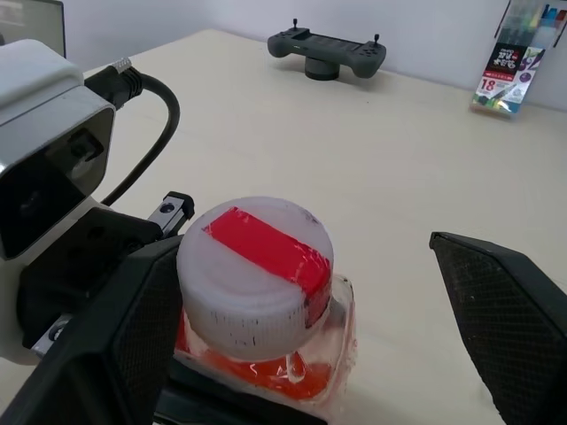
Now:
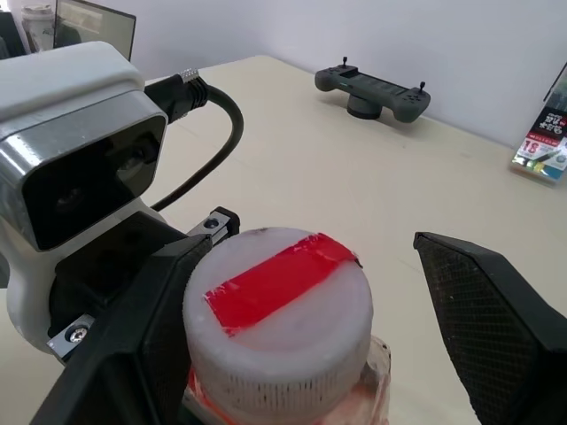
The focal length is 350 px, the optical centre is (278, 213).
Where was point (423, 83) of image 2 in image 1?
[377, 36]
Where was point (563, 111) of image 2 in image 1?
[513, 45]
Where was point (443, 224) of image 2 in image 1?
[417, 171]
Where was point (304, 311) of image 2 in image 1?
moved
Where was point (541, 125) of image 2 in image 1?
[495, 62]
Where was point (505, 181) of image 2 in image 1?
[468, 122]
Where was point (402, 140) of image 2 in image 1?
[364, 96]
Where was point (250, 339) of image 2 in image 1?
moved
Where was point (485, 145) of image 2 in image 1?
[444, 90]
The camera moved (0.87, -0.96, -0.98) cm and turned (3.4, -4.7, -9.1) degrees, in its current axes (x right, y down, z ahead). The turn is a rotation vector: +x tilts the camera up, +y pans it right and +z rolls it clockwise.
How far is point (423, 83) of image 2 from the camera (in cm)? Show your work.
Match in image 1: (377, 36)
Lens distortion: small
Corrected for the turn = (377, 36) rotated by (-3.4, 4.7, 9.1) degrees = (431, 76)
Disparity in x = 431 - 423 = 8 px, too small to triangulate
Estimated depth ≈ 57.7 cm
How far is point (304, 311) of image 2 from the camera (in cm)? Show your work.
Match in image 1: it moved, so can't triangulate
Estimated depth ≈ 7.2 cm
